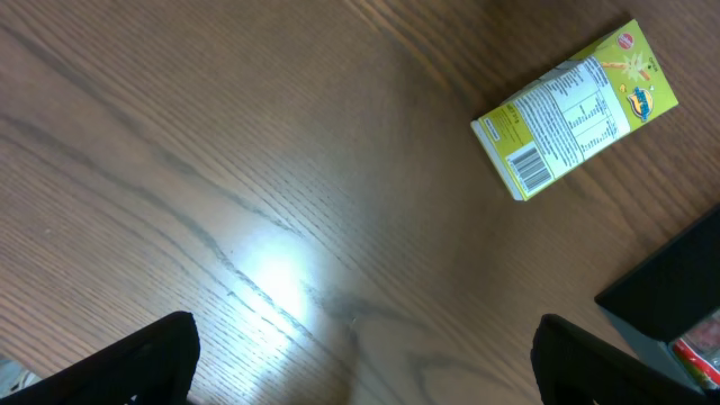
Along the line the hand is pointing, how far ahead of the fingertips does the yellow packet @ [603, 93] lie? No need to be exact. Spell it out.
Nine inches
Where is the yellow packet left-right relative to the gripper fingers, and how far? No need to be exact. Spell it out.
Right eight inches
Up or down from the gripper's aim in the wrist cam: how far to the yellow packet? No need to be exact. Spell it out.
Up one inch
